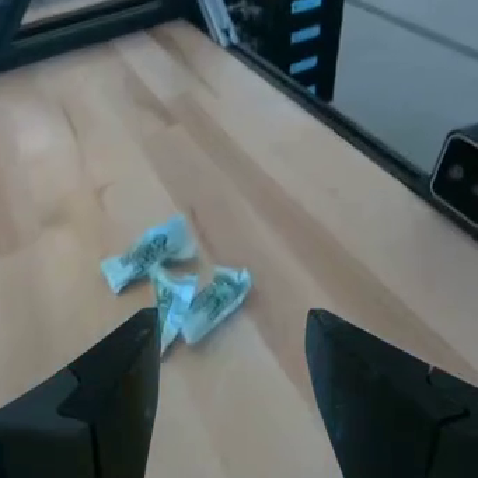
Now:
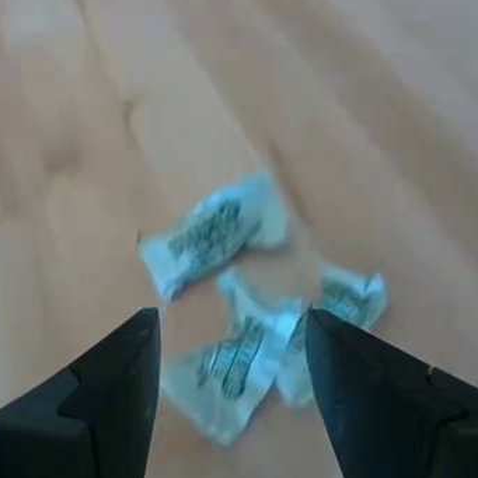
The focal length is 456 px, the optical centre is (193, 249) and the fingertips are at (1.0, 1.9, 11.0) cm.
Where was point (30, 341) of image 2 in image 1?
[19, 324]
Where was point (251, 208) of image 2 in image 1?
[173, 238]
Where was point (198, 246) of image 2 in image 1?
[138, 260]
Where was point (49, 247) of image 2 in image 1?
[38, 267]
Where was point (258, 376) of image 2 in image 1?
[169, 326]
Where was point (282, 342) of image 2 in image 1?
[185, 306]
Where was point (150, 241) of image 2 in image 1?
[107, 259]
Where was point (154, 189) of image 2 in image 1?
[113, 233]
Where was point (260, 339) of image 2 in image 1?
[170, 303]
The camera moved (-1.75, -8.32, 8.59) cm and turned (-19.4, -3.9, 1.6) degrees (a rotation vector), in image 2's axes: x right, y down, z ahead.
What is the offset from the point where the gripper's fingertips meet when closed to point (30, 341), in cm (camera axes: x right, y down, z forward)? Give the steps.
Same point in image 1: (19, 324)
Lens distortion: small
Without the rotation = (19, 324) rotated by (19.4, 3.9, -1.6) degrees = (54, 172)
Parallax in y = 172 − 341 = -169 px
Pixels from centre = 172 − 249 = -77 px
Depth = (focal length × move down − pixels from centre × move ahead) ÷ parallax = (456 × (-8.32) − (-77) × 8.59) ÷ (-169) = (-3793.92 − (-661.43)) ÷ (-169) = -3132.49 ÷ (-169) = 18.5 cm
Right of the camera = (x − centre x) × depth ÷ focal length = (30 − 193) × 18.5 ÷ 456 = -6.6 cm
Down from the camera = (y − centre y) × depth ÷ focal length = (341 − 249) × 18.5 ÷ 456 = 3.7 cm
From the fingertips = (right, down, depth) − fingertips = (-6.6, 3.7, 18.5) − (1.0, 1.9, 11.0) = (-7.6, 1.8, 7.5) cm
Between the fingers? no
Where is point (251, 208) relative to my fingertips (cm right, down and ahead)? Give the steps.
Same point in image 1: (173, 238)
Lens distortion: small
Without the rotation = (173, 238) rotated by (19.4, 3.9, -1.6) degrees = (201, 76)
Parallax in y = 76 − 208 = -132 px
Pixels from centre = 76 − 249 = -173 px
Depth = (focal length × move down − pixels from centre × move ahead) ÷ parallax = (456 × (-8.32) − (-173) × 8.59) ÷ (-132) = (-3793.92 − (-1486.07)) ÷ (-132) = -2307.85 ÷ (-132) = 17.5 cm
Right of the camera = (x − centre x) × depth ÷ focal length = (251 − 193) × 17.5 ÷ 456 = 2.2 cm
Down from the camera = (y − centre y) × depth ÷ focal length = (208 − 249) × 17.5 ÷ 456 = -1.6 cm
From the fingertips = (right, down, depth) − fingertips = (2.2, -1.6, 17.5) − (1.0, 1.9, 11.0) = (1.2, -3.5, 6.5) cm
Between the fingers? no
